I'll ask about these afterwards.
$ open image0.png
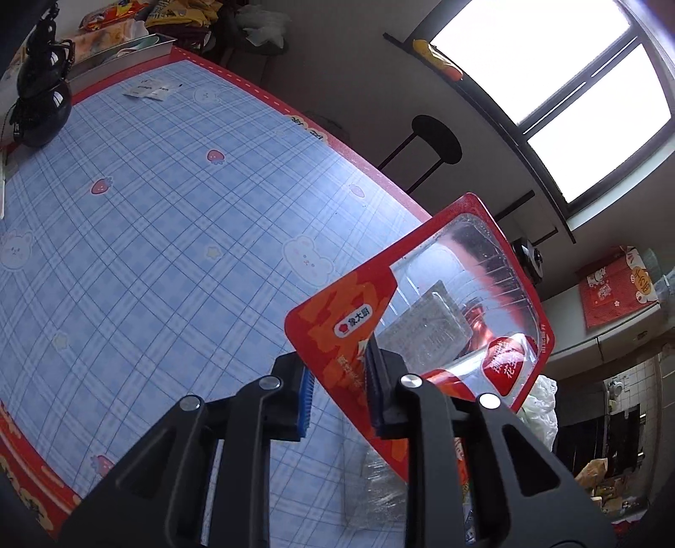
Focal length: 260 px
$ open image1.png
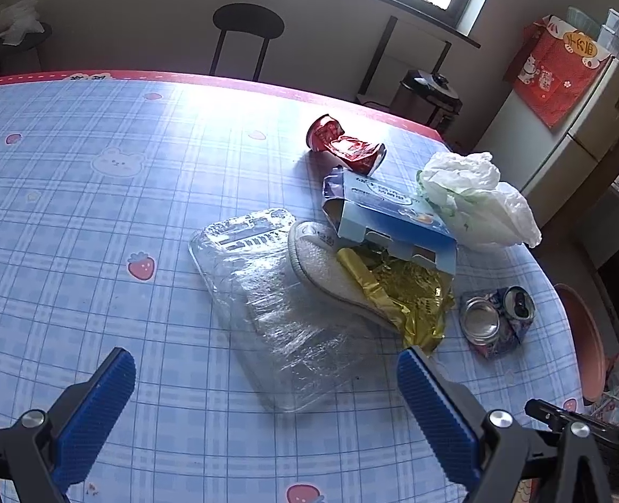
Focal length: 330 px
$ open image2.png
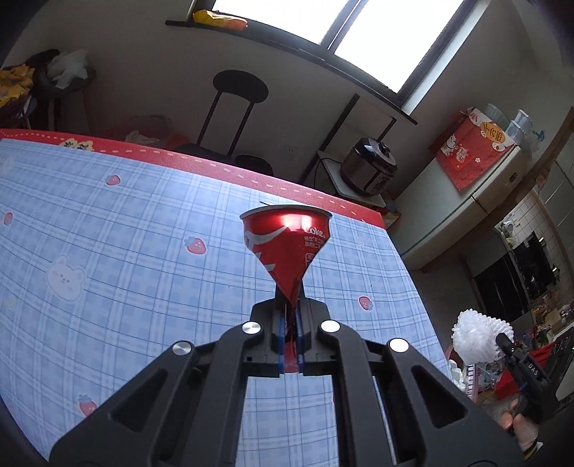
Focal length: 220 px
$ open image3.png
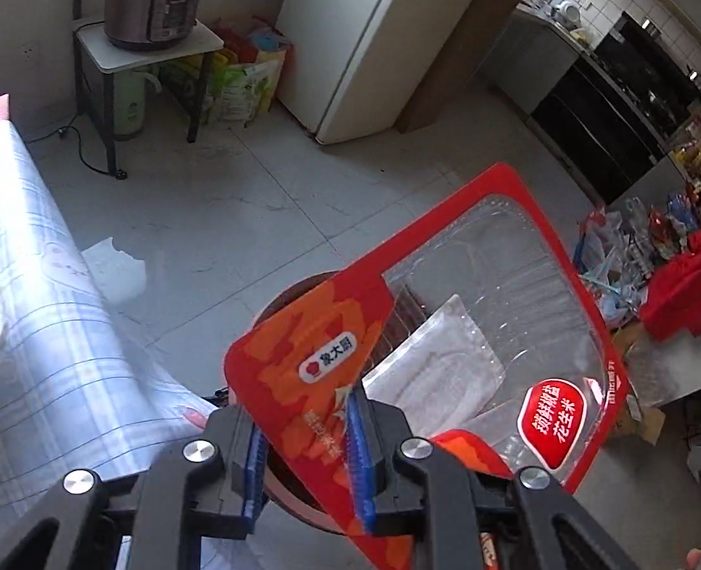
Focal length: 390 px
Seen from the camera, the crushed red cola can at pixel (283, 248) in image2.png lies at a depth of 0.089 m.
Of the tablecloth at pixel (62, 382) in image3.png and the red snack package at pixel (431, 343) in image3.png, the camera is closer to the red snack package.
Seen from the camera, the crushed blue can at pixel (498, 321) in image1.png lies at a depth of 0.335 m.
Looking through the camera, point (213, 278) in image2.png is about 0.252 m away.
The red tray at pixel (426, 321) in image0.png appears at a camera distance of 0.128 m.
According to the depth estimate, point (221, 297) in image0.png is 0.233 m from the camera.
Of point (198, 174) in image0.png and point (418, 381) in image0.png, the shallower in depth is point (418, 381) in image0.png.
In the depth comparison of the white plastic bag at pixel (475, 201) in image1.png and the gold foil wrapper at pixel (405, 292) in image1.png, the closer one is the gold foil wrapper.
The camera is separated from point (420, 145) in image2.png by 1.382 m.
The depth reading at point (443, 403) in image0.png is 0.066 m.
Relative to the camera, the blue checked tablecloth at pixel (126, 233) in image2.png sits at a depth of 0.228 m.
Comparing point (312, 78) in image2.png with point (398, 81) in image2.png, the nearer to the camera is point (312, 78) in image2.png.
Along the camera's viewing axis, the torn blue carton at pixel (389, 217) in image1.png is 0.278 m out.
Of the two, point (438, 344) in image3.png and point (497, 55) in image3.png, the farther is point (497, 55) in image3.png.
